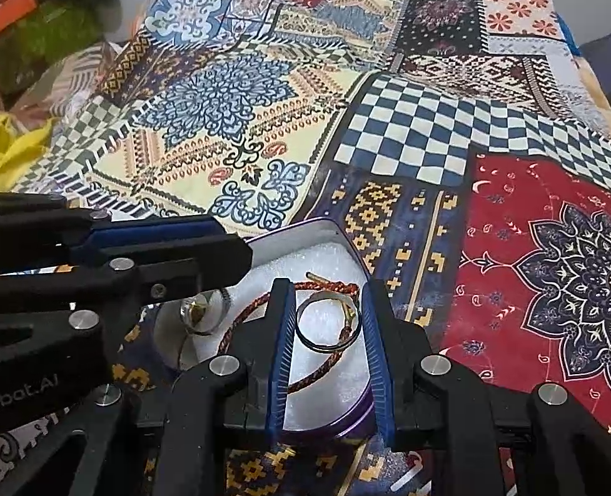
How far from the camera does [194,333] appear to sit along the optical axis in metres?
0.166

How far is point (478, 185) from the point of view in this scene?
8.29 inches

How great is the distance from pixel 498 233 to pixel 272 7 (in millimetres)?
468

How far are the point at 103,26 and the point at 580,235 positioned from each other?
1.945m

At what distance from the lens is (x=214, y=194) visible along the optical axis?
0.244m

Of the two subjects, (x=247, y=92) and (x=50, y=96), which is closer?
(x=247, y=92)

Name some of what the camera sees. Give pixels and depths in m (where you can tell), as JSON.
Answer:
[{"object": "red braided bracelet", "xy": [319, 372]}, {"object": "heart-shaped tin", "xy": [329, 229], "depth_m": 0.177}, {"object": "thin silver ring", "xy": [313, 334]}]

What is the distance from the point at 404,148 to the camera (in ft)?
0.792

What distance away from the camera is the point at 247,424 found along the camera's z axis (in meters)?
0.072

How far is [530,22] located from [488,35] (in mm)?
83

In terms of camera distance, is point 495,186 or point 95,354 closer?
point 95,354

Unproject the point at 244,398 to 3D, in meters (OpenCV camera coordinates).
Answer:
(-0.013, 0.032, 0.077)

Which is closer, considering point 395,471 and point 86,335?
point 86,335

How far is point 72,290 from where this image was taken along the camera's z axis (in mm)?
83

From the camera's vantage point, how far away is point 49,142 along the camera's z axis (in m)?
0.561

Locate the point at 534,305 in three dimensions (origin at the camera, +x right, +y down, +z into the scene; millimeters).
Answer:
(105, 30, 156)

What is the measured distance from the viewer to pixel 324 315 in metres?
0.159

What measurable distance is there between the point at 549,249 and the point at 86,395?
0.202 metres
